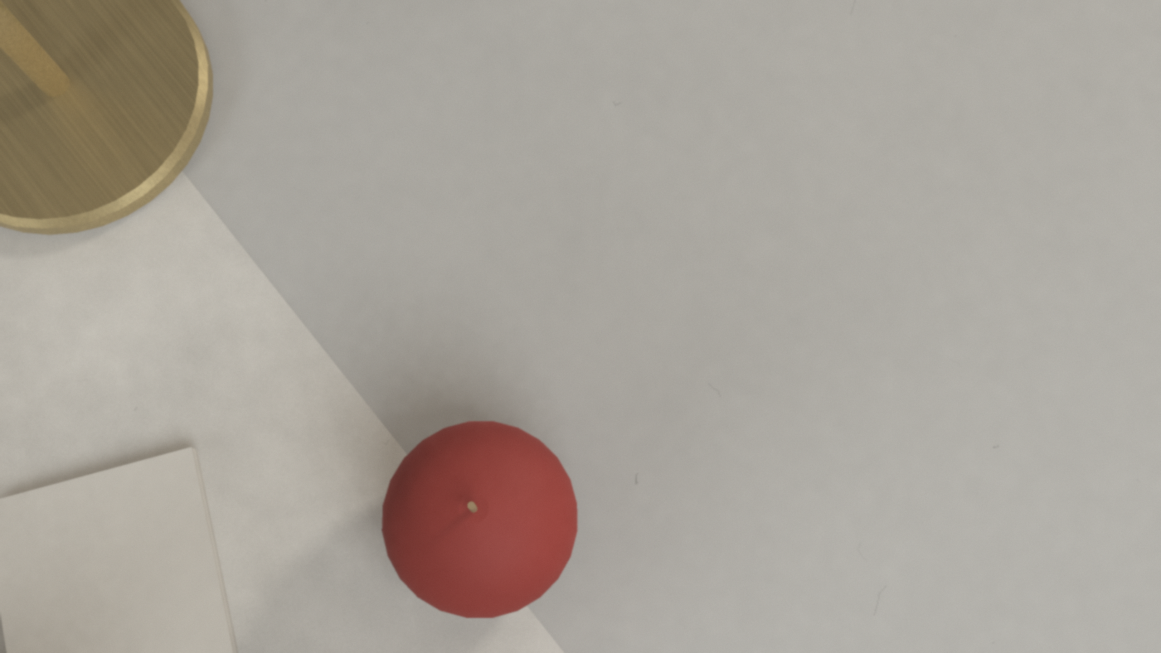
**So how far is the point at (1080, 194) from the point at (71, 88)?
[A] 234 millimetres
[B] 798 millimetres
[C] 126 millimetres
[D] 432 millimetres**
[D]

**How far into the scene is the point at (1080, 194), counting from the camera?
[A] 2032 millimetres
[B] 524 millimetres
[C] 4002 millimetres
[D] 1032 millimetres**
[B]

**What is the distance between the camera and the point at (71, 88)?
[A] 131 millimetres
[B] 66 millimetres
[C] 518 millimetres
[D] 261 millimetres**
[C]

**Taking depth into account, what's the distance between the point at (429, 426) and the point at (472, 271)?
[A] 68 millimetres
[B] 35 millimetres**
[A]

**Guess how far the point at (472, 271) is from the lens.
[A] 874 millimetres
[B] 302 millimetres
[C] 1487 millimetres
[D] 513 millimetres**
[D]

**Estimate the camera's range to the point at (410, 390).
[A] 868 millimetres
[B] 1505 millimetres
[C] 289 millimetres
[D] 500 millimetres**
[D]

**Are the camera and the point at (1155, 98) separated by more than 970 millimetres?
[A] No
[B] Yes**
[A]

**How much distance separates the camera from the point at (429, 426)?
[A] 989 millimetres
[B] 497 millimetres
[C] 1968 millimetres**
[B]

